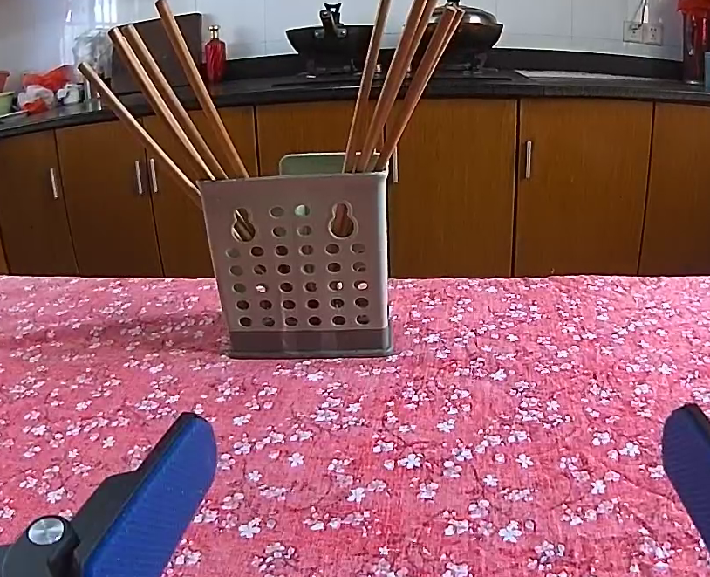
<question>I'd like the distance from the camera to the wok at x=328, y=37. [millimeters]</question>
<answer>Maybe 1556 mm.</answer>
<question>how far past the chopsticks at x=398, y=76 is point x=454, y=260, depth-wise
[millimeters]</question>
<answer>The gap is 1348 mm.</answer>
<question>What's the as-the-crow-flies distance from the wok at x=328, y=37 to point x=454, y=260 in millimeters?</question>
<answer>That's roughly 810 mm.</answer>
<question>Guess how far the dark counter at x=529, y=80 is from the lens. [millimeters]</question>
<answer>Maybe 1478 mm.</answer>
<question>Point x=351, y=44 is further than point x=472, y=298 by how much in millimeters?</question>
<answer>Close to 1110 mm.</answer>
<question>At what distance from the camera does point x=266, y=480 appear in millimeters?</question>
<answer>Roughly 298 mm from the viewpoint.</answer>
